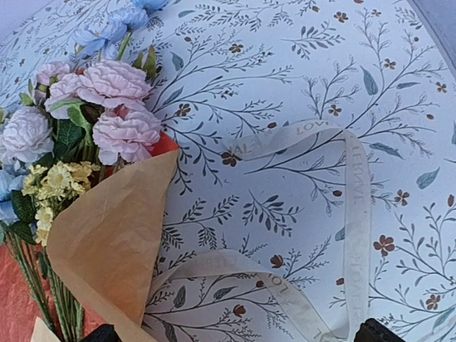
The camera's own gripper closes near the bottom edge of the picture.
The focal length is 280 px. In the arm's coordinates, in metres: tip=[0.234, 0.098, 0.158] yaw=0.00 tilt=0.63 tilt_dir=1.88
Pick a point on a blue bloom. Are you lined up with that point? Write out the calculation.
Blue bloom: pixel (134, 17)
Going straight down, the gripper lands at: (274, 281)
Error right in the picture ≈ -0.133 m
Error up in the picture ≈ 0.278 m
Picture right, in the arm's axes = (cos(yaw), sin(yaw)) = (cos(0.00), sin(0.00)) = (1.000, 0.000)
Picture up, in the arm's axes = (-sin(yaw), cos(yaw)) = (0.000, 1.000)
Move = error right * picture right + error up * picture up = -0.133 * (1.000, 0.000) + 0.278 * (0.000, 1.000) = (-0.133, 0.278) m
Goal = tip + move = (0.234, 0.098) + (-0.133, 0.278) = (0.101, 0.376) m
Distance to move = sqrt((-0.133)^2 + 0.278^2) = 0.308 m
Lined up (within 0.02 m)? 0.308 >= 0.02, so no
